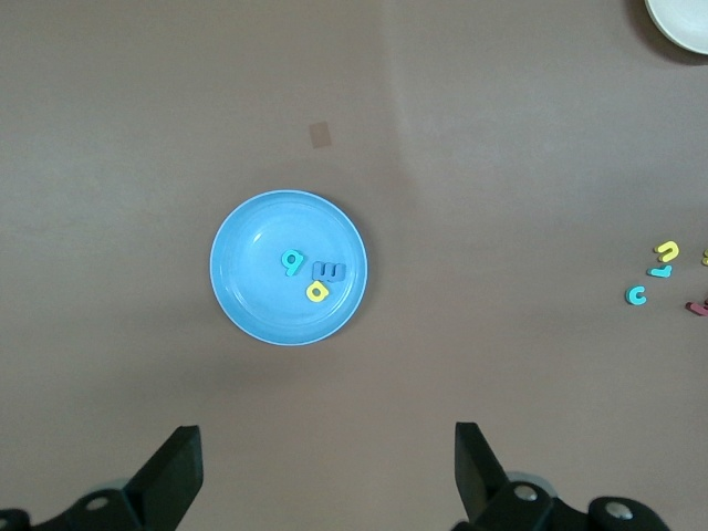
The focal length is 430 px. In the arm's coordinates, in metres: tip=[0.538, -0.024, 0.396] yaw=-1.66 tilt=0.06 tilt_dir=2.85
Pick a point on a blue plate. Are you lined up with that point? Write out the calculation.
Blue plate: pixel (285, 303)
Spot straight below the gripper: (353, 272)
Error right in the picture ≈ -0.089 m
Error up in the picture ≈ -0.039 m
Picture right, in the arm's axes = (cos(yaw), sin(yaw)) = (cos(-1.66), sin(-1.66)) = (-0.089, -0.996)
Picture up, in the arm's axes = (-sin(yaw), cos(yaw)) = (0.996, -0.089)
Move = error right × picture right + error up × picture up = -0.089 × (-0.089, -0.996) + (-0.039) × (0.996, -0.089) = (-0.031, 0.092) m
New position = tip + move = (0.538, -0.024) + (-0.031, 0.092) = (0.507, 0.068) m
Distance to move = √((-0.031)² + 0.092²) = 0.097 m
Lined up (within 0.02 m)? 0.097 ≥ 0.02, so no
